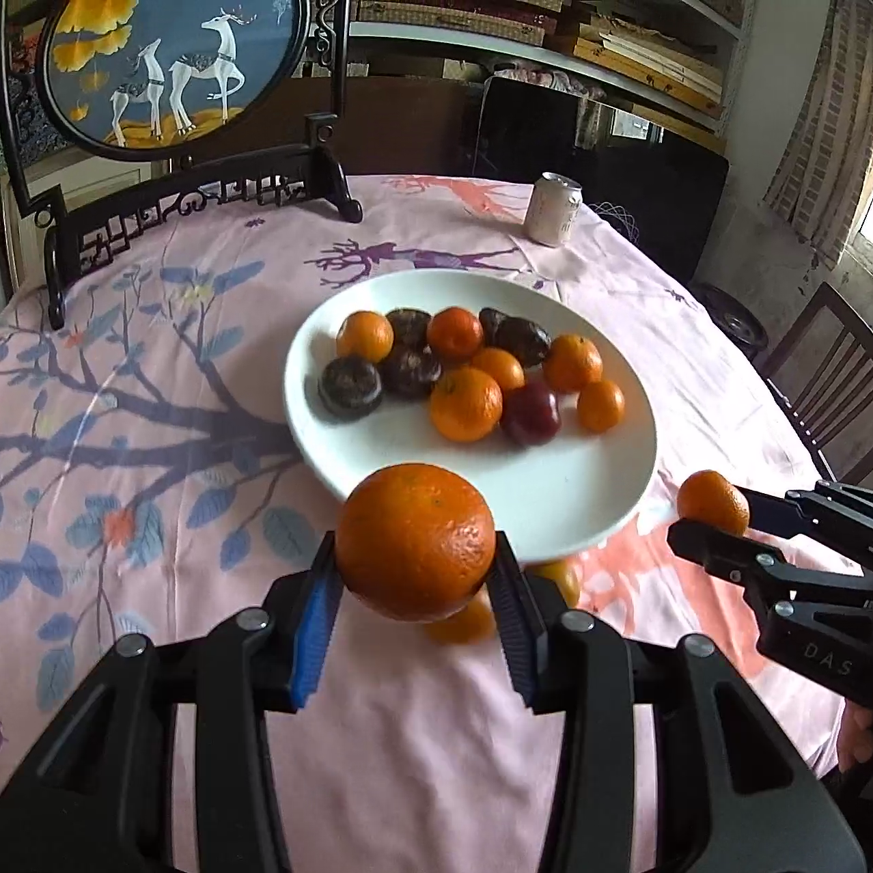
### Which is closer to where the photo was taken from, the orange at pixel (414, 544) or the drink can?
orange

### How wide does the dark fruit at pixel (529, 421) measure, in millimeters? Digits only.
37

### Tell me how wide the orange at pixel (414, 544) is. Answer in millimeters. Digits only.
40

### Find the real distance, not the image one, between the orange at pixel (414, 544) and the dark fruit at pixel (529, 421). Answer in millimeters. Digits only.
167

